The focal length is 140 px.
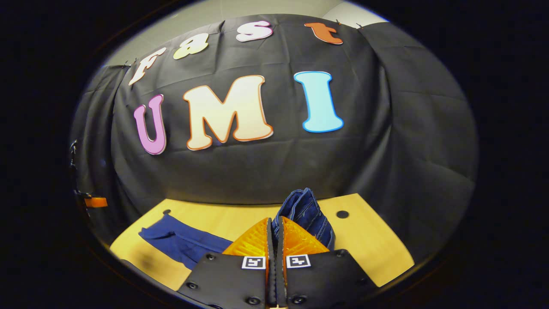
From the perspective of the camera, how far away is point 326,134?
0.58 m

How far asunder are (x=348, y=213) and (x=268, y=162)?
459mm

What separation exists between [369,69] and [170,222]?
1471mm

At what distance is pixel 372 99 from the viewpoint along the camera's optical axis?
0.57m

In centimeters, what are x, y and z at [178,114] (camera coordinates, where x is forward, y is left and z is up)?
(54.0, 49.2, 25.1)

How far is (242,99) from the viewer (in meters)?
0.54

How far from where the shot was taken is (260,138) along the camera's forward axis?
0.57 meters

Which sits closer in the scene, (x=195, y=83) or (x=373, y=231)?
(x=373, y=231)

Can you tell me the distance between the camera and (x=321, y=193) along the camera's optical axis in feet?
2.21

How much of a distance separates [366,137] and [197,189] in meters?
0.97

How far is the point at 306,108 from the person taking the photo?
557 mm

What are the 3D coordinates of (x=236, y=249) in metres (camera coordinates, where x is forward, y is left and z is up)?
(0.075, 0.028, -0.073)

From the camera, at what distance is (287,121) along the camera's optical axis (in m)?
0.56

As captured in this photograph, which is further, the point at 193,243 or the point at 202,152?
the point at 202,152

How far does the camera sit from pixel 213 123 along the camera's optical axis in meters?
0.55

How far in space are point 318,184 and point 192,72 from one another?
0.95 metres

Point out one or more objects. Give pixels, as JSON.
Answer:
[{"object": "jeans", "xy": [305, 209]}]

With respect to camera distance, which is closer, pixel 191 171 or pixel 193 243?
pixel 193 243
